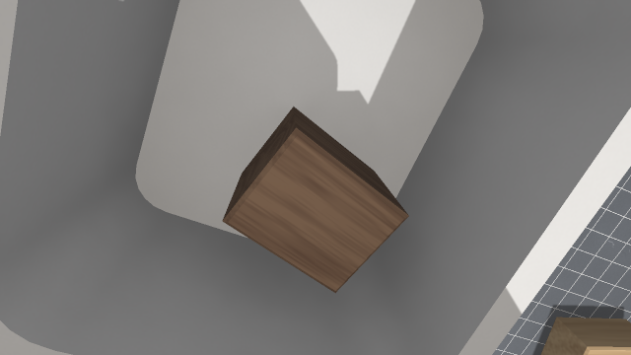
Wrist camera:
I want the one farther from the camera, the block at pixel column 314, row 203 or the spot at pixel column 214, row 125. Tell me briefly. I think the spot at pixel column 214, row 125.
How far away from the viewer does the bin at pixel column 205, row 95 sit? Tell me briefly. Estimated at 11.4 centimetres.
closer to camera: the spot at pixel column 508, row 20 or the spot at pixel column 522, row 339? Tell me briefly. The spot at pixel column 508, row 20, I think.
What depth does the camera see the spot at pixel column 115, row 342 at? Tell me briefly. Around 7.3 centimetres.
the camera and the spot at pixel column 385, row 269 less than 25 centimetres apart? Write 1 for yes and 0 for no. 1
